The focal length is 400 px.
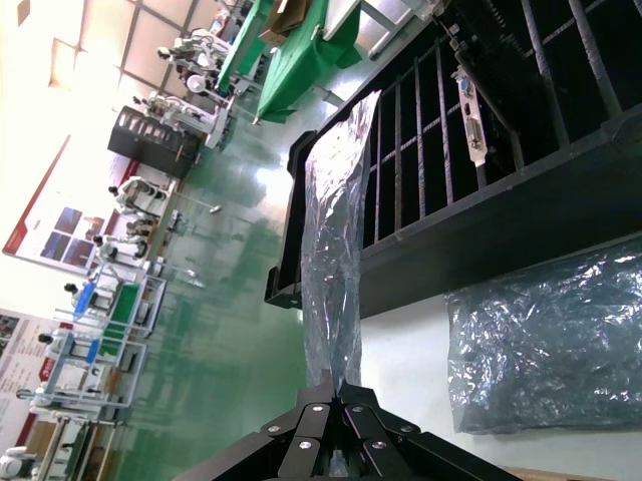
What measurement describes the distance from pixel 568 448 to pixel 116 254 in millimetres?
7264

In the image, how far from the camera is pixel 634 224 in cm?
34.2

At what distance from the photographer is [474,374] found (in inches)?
16.73

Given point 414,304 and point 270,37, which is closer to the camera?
point 414,304

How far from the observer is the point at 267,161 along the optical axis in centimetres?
423.5

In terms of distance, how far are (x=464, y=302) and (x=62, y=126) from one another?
29.016 ft

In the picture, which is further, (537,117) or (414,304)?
(414,304)

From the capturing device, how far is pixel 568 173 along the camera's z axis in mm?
294

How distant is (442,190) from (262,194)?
3608 millimetres

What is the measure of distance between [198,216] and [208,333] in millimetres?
2797

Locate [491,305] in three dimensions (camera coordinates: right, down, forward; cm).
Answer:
(19.6, 7.5, 44.5)

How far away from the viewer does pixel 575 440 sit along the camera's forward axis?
13.43 inches

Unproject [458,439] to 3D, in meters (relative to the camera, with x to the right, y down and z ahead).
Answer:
(0.157, 0.224, 0.435)

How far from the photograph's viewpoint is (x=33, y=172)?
6.978 meters

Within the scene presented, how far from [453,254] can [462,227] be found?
0.057m

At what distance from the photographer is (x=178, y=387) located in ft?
13.496

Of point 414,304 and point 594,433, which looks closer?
point 594,433

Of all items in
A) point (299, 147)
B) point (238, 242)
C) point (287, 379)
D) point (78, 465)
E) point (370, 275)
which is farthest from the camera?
point (78, 465)

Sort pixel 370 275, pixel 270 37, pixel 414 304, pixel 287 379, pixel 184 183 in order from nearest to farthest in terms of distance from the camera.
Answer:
pixel 370 275, pixel 414 304, pixel 270 37, pixel 287 379, pixel 184 183

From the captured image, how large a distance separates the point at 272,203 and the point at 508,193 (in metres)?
3.393

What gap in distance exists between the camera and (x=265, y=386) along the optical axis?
2.563 metres

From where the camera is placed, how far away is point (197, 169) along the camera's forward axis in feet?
25.642

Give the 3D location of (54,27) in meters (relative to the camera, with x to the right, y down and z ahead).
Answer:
(-4.585, -3.675, 6.770)
